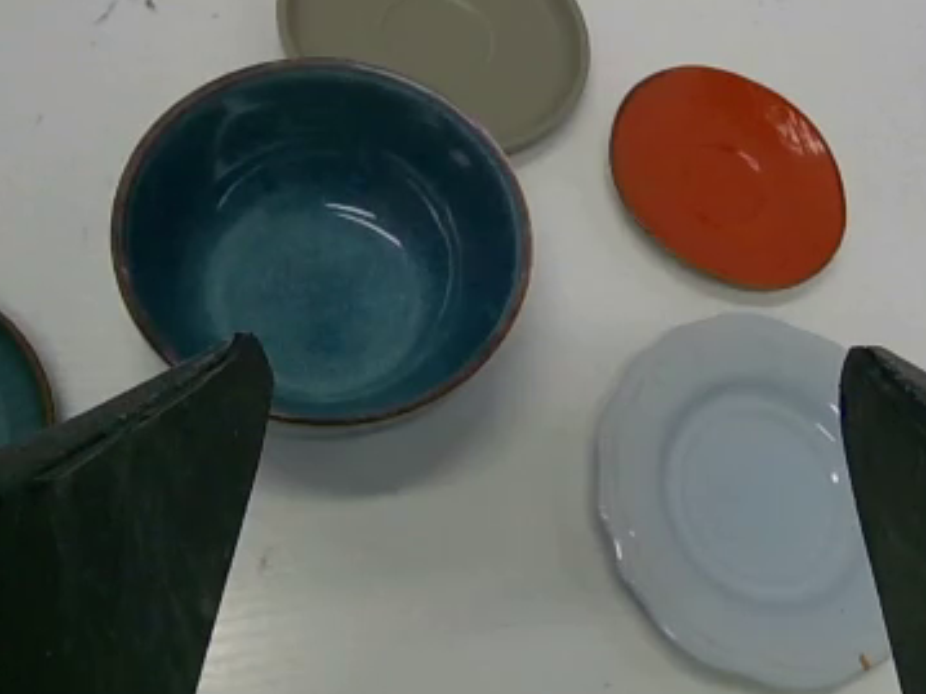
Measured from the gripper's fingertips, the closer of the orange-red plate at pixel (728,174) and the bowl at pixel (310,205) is the bowl.
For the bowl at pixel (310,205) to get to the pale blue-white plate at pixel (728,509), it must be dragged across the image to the right.
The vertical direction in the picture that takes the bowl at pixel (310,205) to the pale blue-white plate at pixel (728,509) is down.
